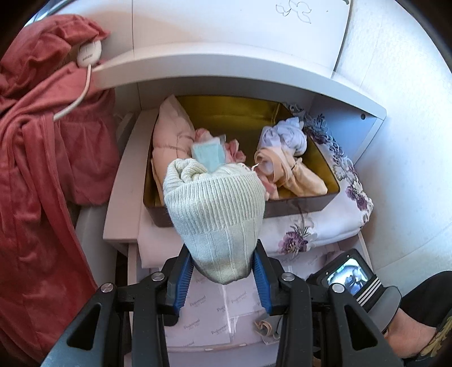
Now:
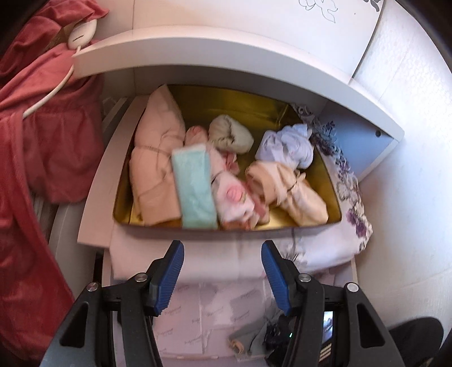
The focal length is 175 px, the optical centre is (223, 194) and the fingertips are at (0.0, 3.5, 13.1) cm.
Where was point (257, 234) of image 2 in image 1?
[268, 212]
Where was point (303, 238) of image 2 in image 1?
[309, 213]
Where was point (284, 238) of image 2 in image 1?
[293, 214]
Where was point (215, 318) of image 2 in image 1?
[239, 303]
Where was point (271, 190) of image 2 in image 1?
[279, 168]
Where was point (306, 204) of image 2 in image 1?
[307, 180]
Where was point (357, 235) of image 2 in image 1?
[359, 209]
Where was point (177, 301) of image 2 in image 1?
[201, 291]
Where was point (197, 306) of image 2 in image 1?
[221, 293]
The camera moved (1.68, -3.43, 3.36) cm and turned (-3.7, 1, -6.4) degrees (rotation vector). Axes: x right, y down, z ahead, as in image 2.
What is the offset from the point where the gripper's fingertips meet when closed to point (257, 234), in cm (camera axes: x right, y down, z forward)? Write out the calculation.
Same point in image 1: (268, 212)
Lens distortion: small
With the camera's turn undone = (268, 212) rotated by (3.7, -1, 6.4) degrees = (263, 205)
Disparity in y = 205 - 234 = -29 px
Pixels from centre = 205 - 194 = 11 px
Depth = (focal length · move down - pixels from centre · move ahead) / disparity = (175 · (-3.43) - 11 · 3.36) / (-29) = (-600.25 - 36.96) / (-29) = -637.21 / (-29) = 22.0 cm
Right of the camera ≈ 4.4 cm
Down from the camera ≈ 5.2 cm
From the fingertips = (right, down, depth) - fingertips = (4.4, 5.2, 22.0) - (0.0, 3.5, 13.1) = (4.4, 1.7, 8.9) cm
Would the fingertips close on that exact spot? no
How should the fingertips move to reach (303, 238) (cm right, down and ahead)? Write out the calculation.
Same point in image 1: (309, 213)
Lens distortion: too large to triangulate
Estimated depth ≈ 22.4 cm
Right of the camera ≈ 11.3 cm
Down from the camera ≈ 6.2 cm
From the fingertips = (right, down, depth) - fingertips = (11.3, 6.2, 22.4) - (0.0, 3.5, 13.1) = (11.3, 2.7, 9.3) cm
Would the fingertips close on that exact spot? no
